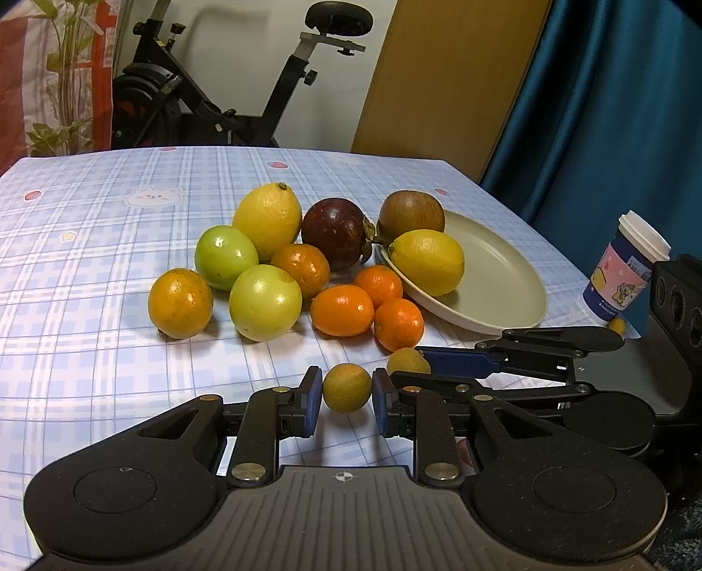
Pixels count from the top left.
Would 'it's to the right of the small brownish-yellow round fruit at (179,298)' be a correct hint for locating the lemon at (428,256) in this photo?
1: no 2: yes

2: yes

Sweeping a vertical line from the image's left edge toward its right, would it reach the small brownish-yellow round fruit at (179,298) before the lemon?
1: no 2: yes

2: yes

